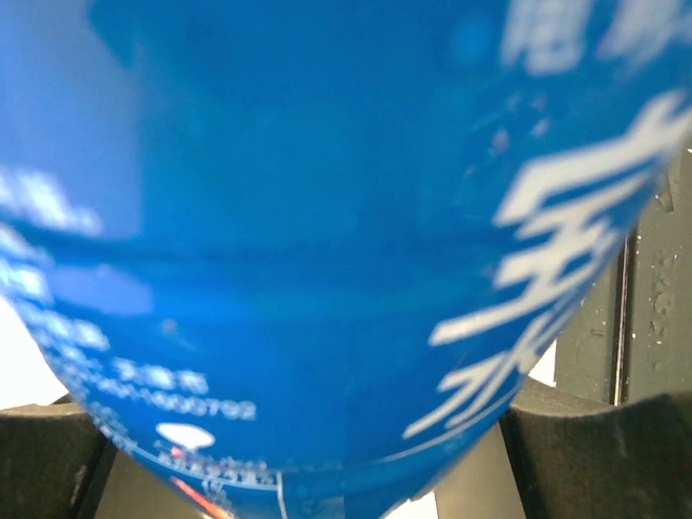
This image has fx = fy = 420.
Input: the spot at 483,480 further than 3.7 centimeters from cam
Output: yes
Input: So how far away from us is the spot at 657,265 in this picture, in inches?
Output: 9.5
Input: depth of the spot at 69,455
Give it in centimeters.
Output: 6.4
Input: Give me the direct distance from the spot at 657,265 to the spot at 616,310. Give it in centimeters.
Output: 3.4
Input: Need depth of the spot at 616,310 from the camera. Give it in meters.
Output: 0.246
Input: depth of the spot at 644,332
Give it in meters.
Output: 0.239
